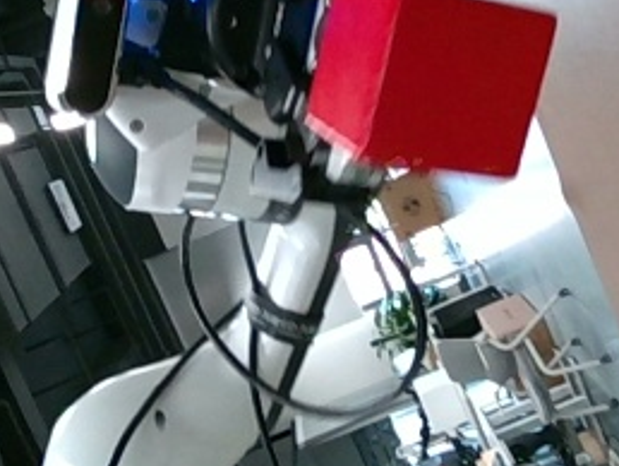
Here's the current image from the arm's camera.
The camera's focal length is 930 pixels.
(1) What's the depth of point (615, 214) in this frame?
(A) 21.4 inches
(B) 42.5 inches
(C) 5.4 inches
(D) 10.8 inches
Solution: B
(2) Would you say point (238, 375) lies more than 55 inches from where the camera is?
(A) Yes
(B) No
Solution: B
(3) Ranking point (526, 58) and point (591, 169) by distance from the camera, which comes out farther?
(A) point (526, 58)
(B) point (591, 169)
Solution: B
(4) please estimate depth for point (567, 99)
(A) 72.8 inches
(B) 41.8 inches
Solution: B
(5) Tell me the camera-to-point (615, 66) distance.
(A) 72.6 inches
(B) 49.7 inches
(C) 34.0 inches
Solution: C
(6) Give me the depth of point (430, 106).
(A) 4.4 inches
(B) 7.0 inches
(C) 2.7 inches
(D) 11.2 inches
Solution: D
